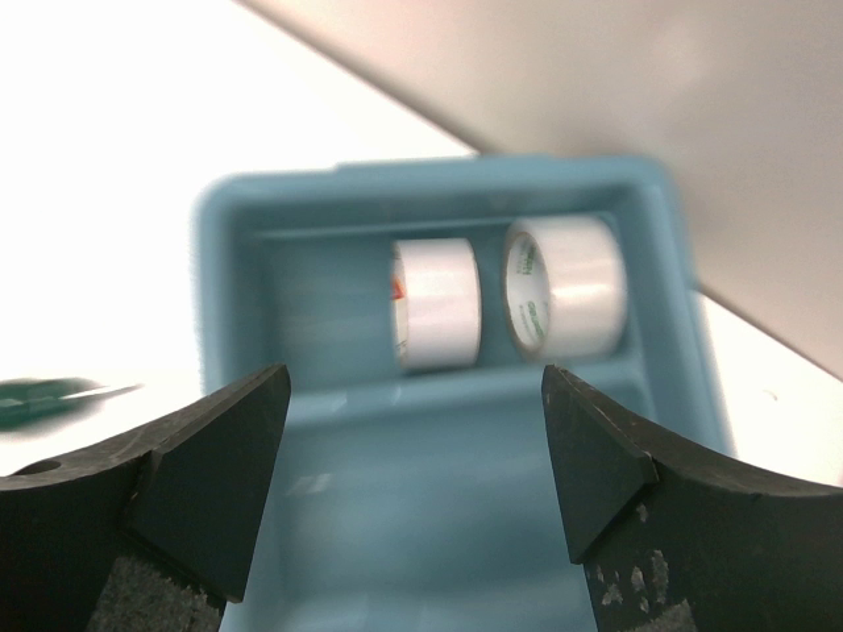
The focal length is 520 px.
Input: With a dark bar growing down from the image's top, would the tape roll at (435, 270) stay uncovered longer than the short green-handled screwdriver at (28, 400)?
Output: no
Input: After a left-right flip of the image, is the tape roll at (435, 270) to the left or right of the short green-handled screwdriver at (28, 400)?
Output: left
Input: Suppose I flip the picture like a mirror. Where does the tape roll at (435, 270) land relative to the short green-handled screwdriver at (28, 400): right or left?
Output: left
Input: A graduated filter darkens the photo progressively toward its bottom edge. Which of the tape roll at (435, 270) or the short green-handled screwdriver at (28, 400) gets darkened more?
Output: the short green-handled screwdriver
